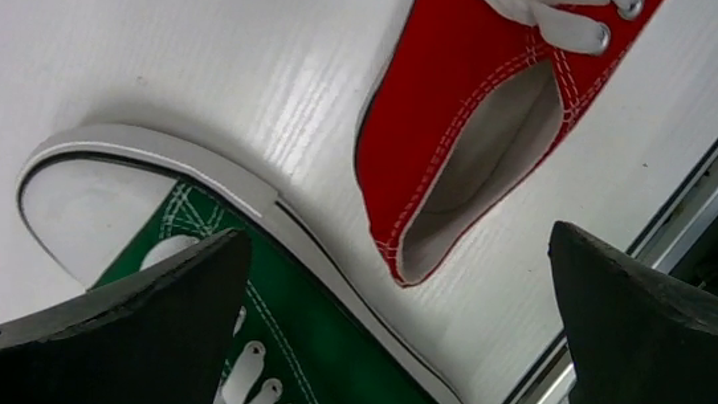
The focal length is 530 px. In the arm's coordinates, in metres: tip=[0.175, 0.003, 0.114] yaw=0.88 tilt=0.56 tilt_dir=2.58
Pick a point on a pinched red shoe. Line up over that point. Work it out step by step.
Pinched red shoe: pixel (530, 9)
Where the gripper would land: (410, 195)
Error right in the image ≈ 0.039 m
Error up in the image ≈ 0.062 m
Image right, in the arm's axes = (cos(yaw), sin(yaw)) = (cos(0.88), sin(0.88)) = (0.637, 0.771)
Image up, in the arm's axes = (-sin(yaw), cos(yaw)) = (-0.771, 0.637)
Move = error right * image right + error up * image up = 0.039 * (0.637, 0.771) + 0.062 * (-0.771, 0.637) = (-0.023, 0.070) m
New position = tip + move = (0.175, 0.003) + (-0.023, 0.070) = (0.152, 0.073) m
Length of the move = sqrt((-0.023)^2 + 0.070^2) = 0.074 m
Lined up before the move (within 0.02 m)? 0.074 >= 0.02, so no
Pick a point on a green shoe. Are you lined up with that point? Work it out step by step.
Green shoe: pixel (327, 400)
Where the gripper would land: (410, 195)
Error right in the image ≈ -0.041 m
Error up in the image ≈ -0.106 m
Image right, in the arm's axes = (cos(yaw), sin(yaw)) = (cos(0.88), sin(0.88)) = (0.637, 0.771)
Image up, in the arm's axes = (-sin(yaw), cos(yaw)) = (-0.771, 0.637)
Move = error right * image right + error up * image up = -0.041 * (0.637, 0.771) + (-0.106) * (-0.771, 0.637) = (0.056, -0.099) m
New position = tip + move = (0.175, 0.003) + (0.056, -0.099) = (0.231, -0.096) m
Length of the move = sqrt(0.056^2 + (-0.099)^2) = 0.114 m
Lined up (within 0.02 m)? 0.114 >= 0.02, so no
